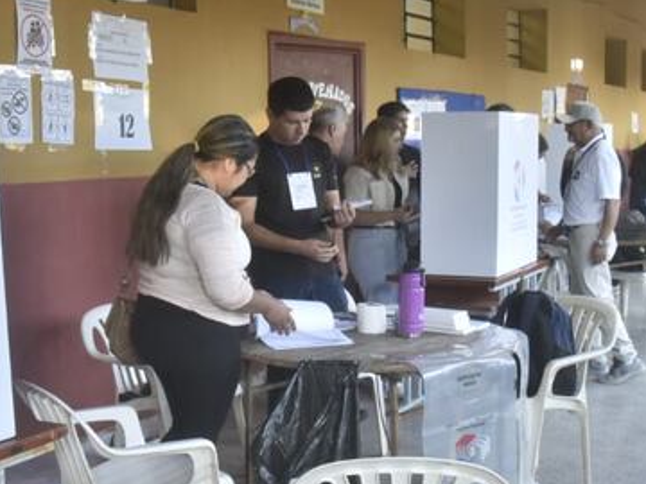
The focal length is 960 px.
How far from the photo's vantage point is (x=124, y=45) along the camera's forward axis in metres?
4.46

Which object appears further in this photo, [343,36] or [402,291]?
[343,36]

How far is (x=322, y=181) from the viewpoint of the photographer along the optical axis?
13.3 feet

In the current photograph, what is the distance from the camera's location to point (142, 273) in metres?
2.86

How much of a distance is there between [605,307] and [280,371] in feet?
4.68

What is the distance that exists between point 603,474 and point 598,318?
2.08ft

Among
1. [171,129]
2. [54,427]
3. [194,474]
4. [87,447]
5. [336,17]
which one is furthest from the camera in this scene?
[336,17]

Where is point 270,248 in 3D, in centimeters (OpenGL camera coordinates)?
(-21, -3, -387)

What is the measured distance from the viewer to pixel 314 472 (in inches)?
84.6

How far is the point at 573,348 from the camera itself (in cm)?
371

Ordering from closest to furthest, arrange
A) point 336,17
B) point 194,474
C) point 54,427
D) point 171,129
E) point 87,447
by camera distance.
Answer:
point 54,427, point 194,474, point 87,447, point 171,129, point 336,17

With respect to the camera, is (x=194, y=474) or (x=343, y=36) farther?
(x=343, y=36)

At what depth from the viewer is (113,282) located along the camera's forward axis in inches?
179

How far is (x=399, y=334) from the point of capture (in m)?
3.27

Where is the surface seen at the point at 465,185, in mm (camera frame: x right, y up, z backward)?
(585, 231, -3971)

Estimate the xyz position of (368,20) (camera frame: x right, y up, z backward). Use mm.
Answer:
(302, 1466, -6431)

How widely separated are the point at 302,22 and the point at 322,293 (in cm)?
233

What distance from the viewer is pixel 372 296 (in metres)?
5.15

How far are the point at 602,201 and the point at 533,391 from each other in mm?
1781

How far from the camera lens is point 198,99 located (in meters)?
4.93

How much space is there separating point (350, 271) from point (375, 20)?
205 centimetres

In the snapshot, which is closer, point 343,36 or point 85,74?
point 85,74

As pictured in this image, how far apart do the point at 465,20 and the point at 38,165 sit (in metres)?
4.62
